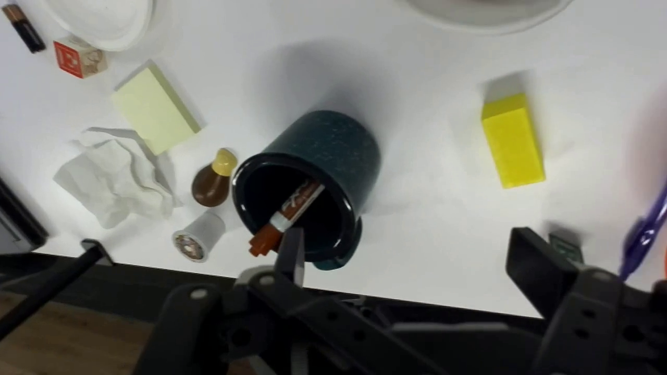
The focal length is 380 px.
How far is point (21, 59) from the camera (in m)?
0.441
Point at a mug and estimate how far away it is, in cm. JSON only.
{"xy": [338, 146], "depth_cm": 29.0}
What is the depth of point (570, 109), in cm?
26.7
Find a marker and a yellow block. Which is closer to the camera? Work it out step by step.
Marker: at (298, 204), depth ≈ 30.5 cm
Yellow block: at (513, 145), depth ≈ 26.6 cm
Depths: 26.6 < 30.5
Closer: yellow block
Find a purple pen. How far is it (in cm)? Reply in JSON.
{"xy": [643, 236], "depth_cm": 29.3}
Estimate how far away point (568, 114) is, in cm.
26.9
